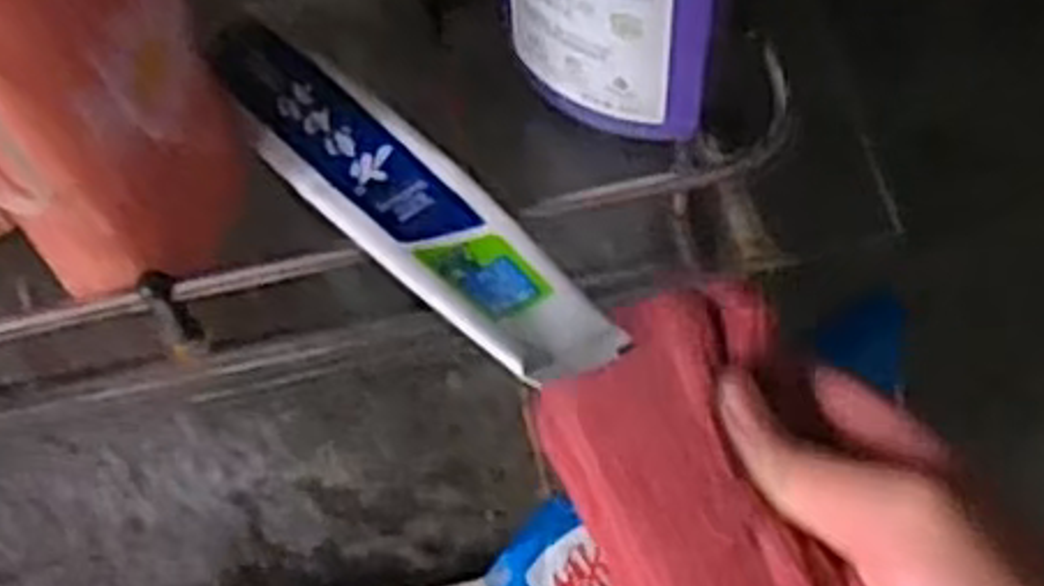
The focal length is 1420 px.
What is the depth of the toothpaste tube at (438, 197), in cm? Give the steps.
Endpoints: (215, 37), (599, 367)
Real size ~ 12.8 cm
Apparent size = sqrt((599 - 215)**2 + (367 - 37)**2) = 506 px
Depth = focal length * real size / apparent size = 1420 * 12.8 / 506 = 35.9 cm
